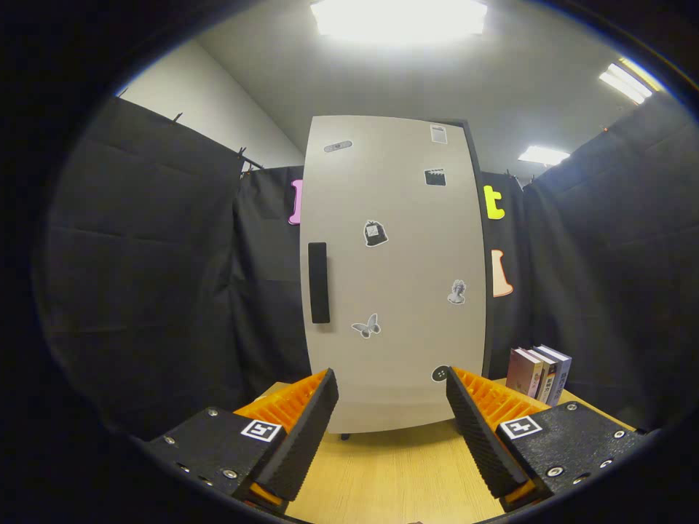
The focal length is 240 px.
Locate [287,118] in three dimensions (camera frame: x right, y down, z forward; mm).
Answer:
(-723, -1682, 1998)

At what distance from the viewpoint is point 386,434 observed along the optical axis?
473 millimetres

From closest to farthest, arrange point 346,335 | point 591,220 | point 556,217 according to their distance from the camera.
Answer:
point 346,335 < point 591,220 < point 556,217

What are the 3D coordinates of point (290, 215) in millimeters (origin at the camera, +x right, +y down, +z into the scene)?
(-312, -271, 1192)

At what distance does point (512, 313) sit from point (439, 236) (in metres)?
1.11

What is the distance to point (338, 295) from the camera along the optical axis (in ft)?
1.16

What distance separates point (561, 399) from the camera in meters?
0.39

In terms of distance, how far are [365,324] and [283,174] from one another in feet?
4.07

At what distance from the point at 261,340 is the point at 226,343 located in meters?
0.17

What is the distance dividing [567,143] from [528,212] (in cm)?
216.2

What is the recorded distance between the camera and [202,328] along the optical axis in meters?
0.84

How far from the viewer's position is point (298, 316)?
100.3 cm

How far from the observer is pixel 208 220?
100.6cm

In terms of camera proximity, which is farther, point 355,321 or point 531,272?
point 531,272

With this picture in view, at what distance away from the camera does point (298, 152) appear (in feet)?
9.20

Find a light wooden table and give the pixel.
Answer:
(389, 474)

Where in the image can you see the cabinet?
(396,276)

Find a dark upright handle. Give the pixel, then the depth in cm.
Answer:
[318, 282], 34.0 cm

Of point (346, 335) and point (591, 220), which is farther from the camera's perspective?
point (591, 220)

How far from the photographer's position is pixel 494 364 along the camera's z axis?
3.330 ft
